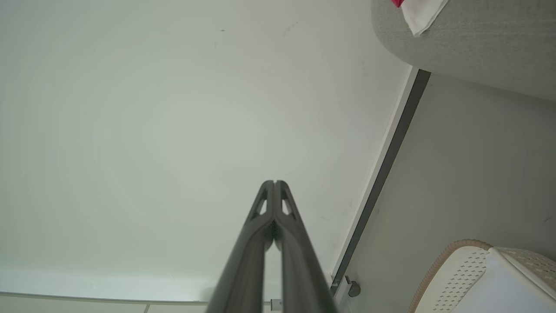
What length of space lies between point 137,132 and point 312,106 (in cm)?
53.8

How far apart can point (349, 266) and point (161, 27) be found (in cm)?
116.0

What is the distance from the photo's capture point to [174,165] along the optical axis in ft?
2.319

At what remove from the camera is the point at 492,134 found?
0.437m

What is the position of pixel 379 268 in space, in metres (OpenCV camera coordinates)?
(0.391, 0.365, 0.802)

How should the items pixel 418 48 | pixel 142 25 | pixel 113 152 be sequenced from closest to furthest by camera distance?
pixel 418 48 → pixel 142 25 → pixel 113 152

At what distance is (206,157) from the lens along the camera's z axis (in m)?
0.700

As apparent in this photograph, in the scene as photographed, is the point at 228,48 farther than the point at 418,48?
Yes

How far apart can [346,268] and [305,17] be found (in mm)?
1047

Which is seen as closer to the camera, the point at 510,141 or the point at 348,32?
the point at 510,141

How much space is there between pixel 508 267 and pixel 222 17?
0.709 meters

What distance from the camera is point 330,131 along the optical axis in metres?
0.682

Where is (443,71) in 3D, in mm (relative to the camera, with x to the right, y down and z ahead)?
(222, -136, 275)

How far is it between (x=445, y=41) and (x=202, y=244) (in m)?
0.971

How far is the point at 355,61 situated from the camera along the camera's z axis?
57.8 cm

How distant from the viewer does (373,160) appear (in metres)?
0.749

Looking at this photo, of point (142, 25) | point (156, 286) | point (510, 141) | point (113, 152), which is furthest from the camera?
point (156, 286)

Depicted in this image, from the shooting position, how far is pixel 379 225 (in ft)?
2.689

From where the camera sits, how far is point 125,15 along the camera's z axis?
0.487 m

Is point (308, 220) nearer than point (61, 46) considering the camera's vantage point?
No

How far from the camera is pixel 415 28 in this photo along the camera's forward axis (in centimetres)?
23.2

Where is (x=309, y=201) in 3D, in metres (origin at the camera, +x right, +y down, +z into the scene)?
(0.123, 0.112, 0.828)

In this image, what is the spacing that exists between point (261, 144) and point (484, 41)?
0.568m
